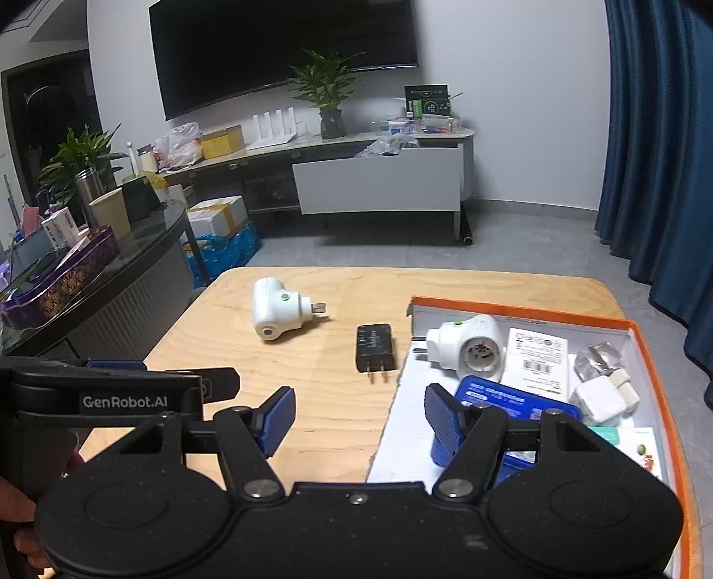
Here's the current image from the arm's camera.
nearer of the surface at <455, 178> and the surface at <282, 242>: surface at <455, 178>
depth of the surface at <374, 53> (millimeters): 1049
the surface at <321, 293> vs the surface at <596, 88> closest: surface at <321, 293>
